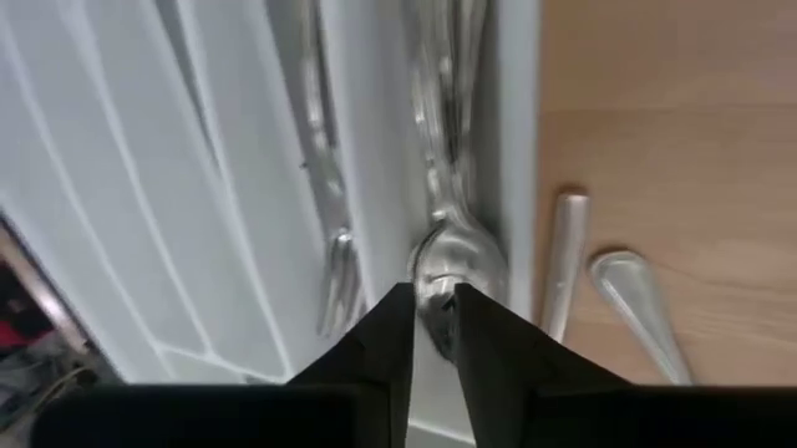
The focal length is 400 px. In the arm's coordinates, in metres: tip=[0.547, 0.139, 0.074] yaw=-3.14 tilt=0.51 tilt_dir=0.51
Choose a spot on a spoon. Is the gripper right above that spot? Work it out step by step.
Spoon: pixel (455, 254)
Where the gripper would land: (502, 192)
Offset right in the image ≈ -0.012 m
Offset up in the image ≈ -0.023 m
Image right, in the arm's axes = (cos(yaw), sin(yaw)) = (cos(-3.14), sin(-3.14)) = (-1.000, -0.002)
Image up, in the arm's axes = (-sin(yaw), cos(yaw)) = (0.002, -1.000)
Move = offset right * image right + offset up * image up = -0.012 * (-1.000, -0.002) + (-0.023) * (0.002, -1.000) = (0.012, 0.023) m
New position = tip + move = (0.547, 0.139) + (0.012, 0.023) = (0.559, 0.162) m
Distance to move = sqrt(0.012^2 + 0.023^2) = 0.026 m
Lined up (within 0.02 m)? 0.026 >= 0.02, so no
